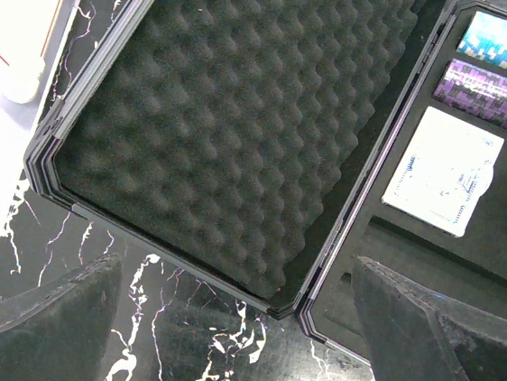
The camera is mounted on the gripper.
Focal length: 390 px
Estimate depth: the case. Round it. Answer: about 10 inches
